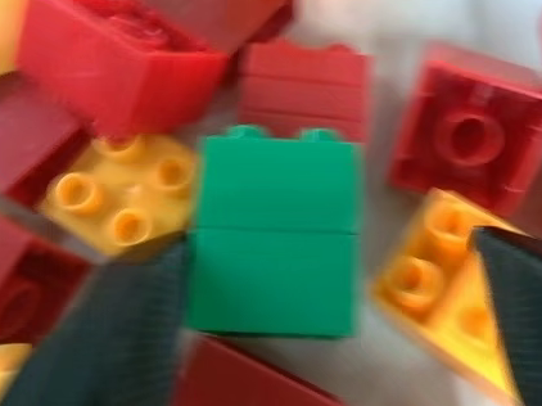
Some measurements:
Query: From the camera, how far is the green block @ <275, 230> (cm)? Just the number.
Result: 9.9
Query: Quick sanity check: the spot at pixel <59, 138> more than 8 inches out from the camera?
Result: No.
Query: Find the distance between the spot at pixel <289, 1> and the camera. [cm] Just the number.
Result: 12.5
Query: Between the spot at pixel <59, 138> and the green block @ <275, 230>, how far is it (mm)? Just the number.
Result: 55
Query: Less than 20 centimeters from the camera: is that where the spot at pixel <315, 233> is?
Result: Yes.
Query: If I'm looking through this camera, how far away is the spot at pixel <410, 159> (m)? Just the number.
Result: 0.118
